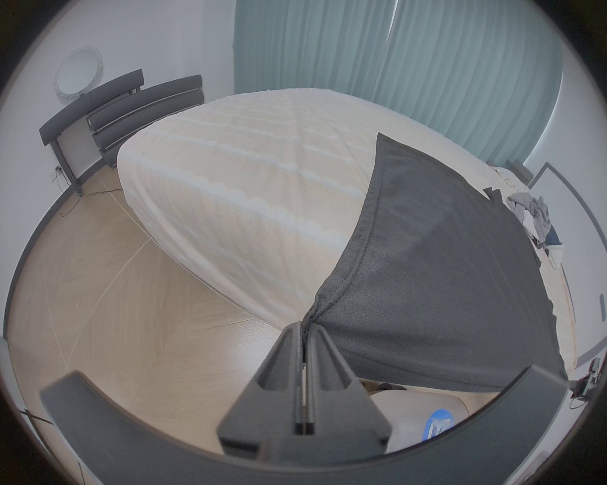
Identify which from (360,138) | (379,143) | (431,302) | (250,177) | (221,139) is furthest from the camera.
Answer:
(360,138)

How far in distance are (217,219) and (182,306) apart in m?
0.494

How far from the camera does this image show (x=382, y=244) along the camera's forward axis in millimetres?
137

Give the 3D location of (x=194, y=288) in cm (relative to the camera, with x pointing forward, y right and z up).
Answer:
(50.3, -37.9, -16.1)

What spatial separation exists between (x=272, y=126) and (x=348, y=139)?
0.154m

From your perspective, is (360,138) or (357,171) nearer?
(357,171)

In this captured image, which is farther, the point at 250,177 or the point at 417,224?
the point at 250,177

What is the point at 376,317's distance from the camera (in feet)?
0.342

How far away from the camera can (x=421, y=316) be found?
104 millimetres

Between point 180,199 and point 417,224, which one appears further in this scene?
point 180,199

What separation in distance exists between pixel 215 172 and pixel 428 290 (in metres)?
0.258

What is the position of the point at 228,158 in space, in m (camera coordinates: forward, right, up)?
(0.199, -0.101, 0.117)

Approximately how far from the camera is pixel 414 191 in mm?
184

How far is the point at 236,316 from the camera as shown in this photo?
471mm

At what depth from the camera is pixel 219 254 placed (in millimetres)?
203

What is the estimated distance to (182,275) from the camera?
521 mm

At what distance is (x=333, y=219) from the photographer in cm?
16.0

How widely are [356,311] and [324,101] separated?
0.773 metres

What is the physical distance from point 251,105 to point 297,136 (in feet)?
0.908

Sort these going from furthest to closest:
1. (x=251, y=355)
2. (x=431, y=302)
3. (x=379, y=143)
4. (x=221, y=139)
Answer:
(x=251, y=355), (x=379, y=143), (x=221, y=139), (x=431, y=302)

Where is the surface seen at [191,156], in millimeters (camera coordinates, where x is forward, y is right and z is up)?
(198, -165, 129)

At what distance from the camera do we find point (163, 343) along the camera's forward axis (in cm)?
38.1
